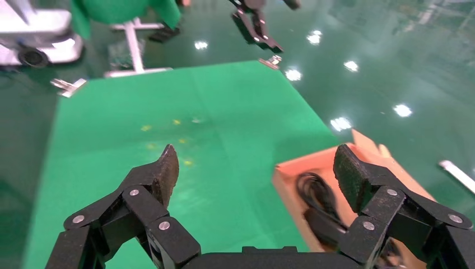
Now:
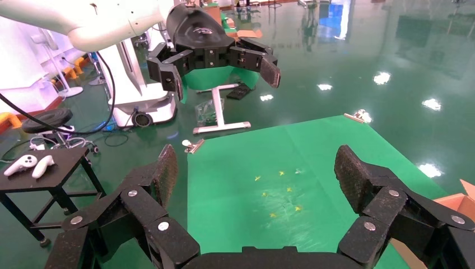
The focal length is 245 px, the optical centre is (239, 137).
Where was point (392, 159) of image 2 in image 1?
[298, 110]
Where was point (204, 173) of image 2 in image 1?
[77, 121]
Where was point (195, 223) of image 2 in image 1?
[50, 183]
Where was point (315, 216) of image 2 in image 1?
[205, 170]
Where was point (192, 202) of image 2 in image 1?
[53, 157]
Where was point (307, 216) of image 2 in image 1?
[196, 170]
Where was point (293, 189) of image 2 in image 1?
[186, 140]
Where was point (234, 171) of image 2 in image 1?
[119, 119]
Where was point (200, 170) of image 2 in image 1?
[73, 117]
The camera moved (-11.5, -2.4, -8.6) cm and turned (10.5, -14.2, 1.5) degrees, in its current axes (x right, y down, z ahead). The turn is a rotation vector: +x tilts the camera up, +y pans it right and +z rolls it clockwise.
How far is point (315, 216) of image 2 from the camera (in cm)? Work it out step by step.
Match in image 1: (205, 170)
Lens distortion: small
Corrected for the turn = (205, 170) rotated by (-10.5, 14.2, -1.5) degrees = (268, 218)
Parallax in x = 268 − 315 = -47 px
Pixels from centre = 268 − 239 = 29 px
Depth = (focal length × move right − pixels from centre × move ahead) / parallax = (245 × (-11.5) − 29 × (-8.6)) / (-47) = (-2817.5 − (-249.4)) / (-47) = -2568.1 / (-47) = 54.6 cm
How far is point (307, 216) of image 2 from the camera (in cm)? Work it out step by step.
Match in image 1: (196, 170)
Lens distortion: small
Corrected for the turn = (196, 170) rotated by (-10.5, 14.2, -1.5) degrees = (258, 217)
Parallax in x = 258 − 307 = -49 px
Pixels from centre = 258 − 239 = 19 px
Depth = (focal length × move right − pixels from centre × move ahead) / parallax = (245 × (-11.5) − 19 × (-8.6)) / (-49) = (-2817.5 − (-163.4)) / (-49) = -2654.1 / (-49) = 54.2 cm
